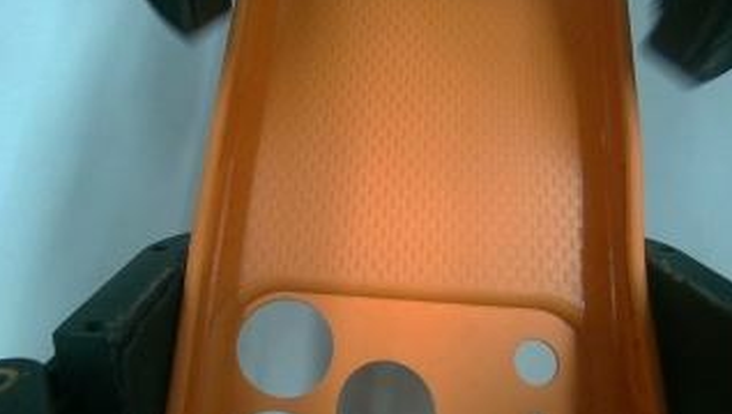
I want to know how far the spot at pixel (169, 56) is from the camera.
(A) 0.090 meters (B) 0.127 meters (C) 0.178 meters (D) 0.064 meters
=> (C) 0.178 meters
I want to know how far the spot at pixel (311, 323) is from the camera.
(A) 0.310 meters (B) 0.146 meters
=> (B) 0.146 meters
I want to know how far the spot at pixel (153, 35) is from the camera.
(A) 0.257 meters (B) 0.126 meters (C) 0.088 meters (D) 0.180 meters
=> (D) 0.180 meters
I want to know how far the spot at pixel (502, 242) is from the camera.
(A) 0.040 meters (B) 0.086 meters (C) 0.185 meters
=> (B) 0.086 meters
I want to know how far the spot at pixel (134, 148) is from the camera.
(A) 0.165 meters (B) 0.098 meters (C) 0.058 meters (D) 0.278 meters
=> (A) 0.165 meters
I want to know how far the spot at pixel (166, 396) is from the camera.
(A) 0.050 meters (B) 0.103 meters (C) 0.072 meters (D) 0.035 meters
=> (C) 0.072 meters
